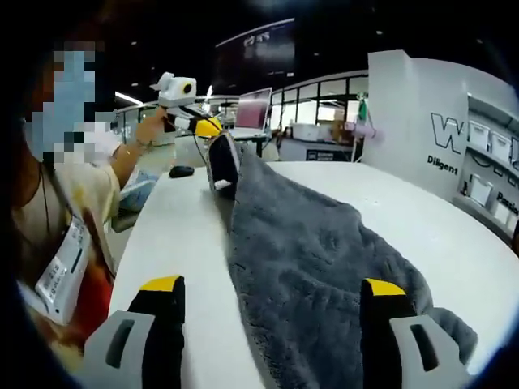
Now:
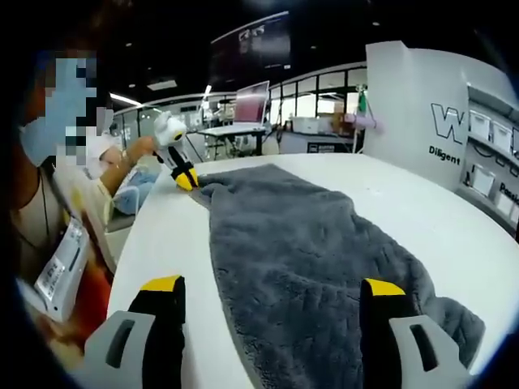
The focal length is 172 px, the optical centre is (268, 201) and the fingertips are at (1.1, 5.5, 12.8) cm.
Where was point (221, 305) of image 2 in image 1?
[236, 299]
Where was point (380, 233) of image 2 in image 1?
[385, 245]
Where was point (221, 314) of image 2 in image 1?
[235, 308]
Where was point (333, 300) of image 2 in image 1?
[340, 302]
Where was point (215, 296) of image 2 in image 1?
[228, 291]
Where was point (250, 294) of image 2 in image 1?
[265, 291]
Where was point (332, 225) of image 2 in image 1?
[342, 235]
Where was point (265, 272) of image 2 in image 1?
[280, 272]
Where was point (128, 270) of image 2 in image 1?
[130, 271]
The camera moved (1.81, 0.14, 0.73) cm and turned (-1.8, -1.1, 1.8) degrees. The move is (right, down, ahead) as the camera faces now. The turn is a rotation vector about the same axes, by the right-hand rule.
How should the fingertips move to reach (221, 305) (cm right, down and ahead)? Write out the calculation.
Same point in image 1: (236, 299)
Lens distortion: too large to triangulate
Depth by eye ~ 14.7 cm
Right of the camera ~ -4.8 cm
Down from the camera ~ 10.5 cm
From the fingertips = (right, down, depth) - fingertips = (-4.8, 10.5, 14.7) - (1.1, 5.5, 12.8) = (-5.9, 5.0, 1.9) cm
Between the fingers? no
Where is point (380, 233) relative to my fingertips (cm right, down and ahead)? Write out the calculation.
Same point in image 1: (385, 245)
Lens distortion: noticeable, but triangulation still works here
Corrected for the turn = (385, 245) rotated by (1.8, 1.1, -1.8) degrees = (390, 236)
Shift in x = 390 - 380 = 10 px
Pixels from centre = 390 - 268 = 122 px
Depth = (focal length * move right - pixels from centre * move ahead) / shift = (172 * 1.81 - 122 * 0.73) / 10 = (311.32 - 89.06) / 10 = 222.26 / 10 = 22.2 cm
Right of the camera ~ 17.3 cm
Down from the camera ~ 4.9 cm
From the fingertips = (right, down, depth) - fingertips = (17.3, 4.9, 22.2) - (1.1, 5.5, 12.8) = (16.2, -0.6, 9.4) cm
Between the fingers? no
